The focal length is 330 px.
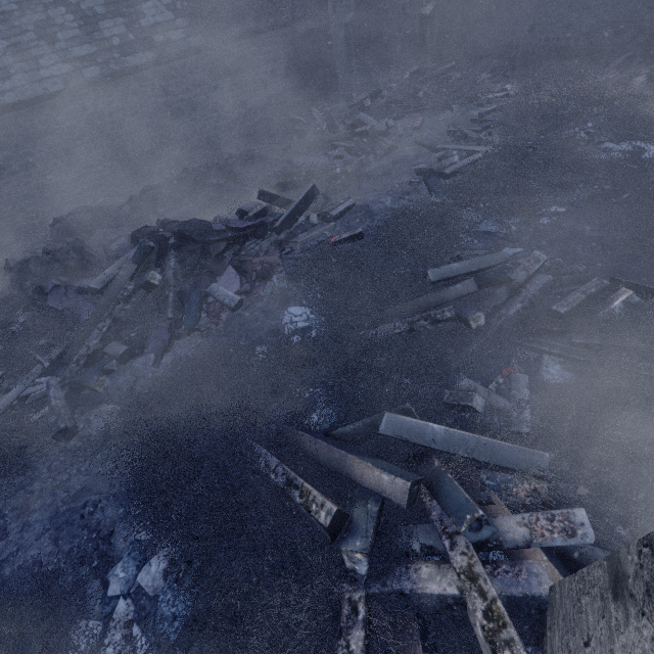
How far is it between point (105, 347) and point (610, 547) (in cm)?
609

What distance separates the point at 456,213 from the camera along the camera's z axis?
5680 millimetres

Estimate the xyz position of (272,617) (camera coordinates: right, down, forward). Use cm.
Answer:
(-39, 210, 236)

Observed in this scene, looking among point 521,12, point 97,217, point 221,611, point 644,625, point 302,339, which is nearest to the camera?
point 644,625

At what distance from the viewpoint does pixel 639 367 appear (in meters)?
3.07

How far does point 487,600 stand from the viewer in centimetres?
197

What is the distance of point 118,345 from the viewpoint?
16.1 feet

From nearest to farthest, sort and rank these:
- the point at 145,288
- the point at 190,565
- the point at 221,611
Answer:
the point at 221,611 < the point at 190,565 < the point at 145,288

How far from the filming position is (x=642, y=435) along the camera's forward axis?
2.57 meters

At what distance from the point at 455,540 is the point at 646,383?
7.58 ft

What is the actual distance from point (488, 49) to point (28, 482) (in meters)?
16.6

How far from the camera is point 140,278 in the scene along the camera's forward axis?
216 inches

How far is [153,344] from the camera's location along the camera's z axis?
16.3 feet

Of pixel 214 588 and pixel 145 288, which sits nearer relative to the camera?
pixel 214 588

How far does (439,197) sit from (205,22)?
903 cm

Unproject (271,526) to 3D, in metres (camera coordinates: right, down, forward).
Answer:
(-0.46, 1.65, 2.71)

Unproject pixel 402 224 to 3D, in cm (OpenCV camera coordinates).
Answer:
(126, -172, 548)

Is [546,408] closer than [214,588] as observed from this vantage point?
No

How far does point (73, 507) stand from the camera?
11.4ft

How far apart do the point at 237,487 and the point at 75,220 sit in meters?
8.02

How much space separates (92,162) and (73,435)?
9248mm

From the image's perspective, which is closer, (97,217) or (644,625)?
(644,625)

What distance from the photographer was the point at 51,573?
9.63ft
